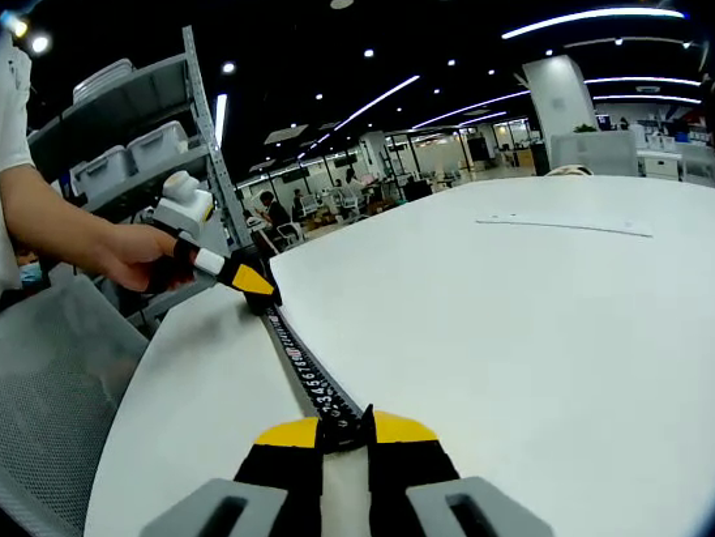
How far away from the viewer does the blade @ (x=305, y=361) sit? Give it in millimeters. 181mm
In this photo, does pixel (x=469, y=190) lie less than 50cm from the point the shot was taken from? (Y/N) N
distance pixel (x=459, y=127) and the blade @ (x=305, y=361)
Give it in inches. 258.1in
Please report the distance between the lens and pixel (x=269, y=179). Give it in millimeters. 5386mm
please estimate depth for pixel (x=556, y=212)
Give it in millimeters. 362mm
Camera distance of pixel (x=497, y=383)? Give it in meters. 0.126m
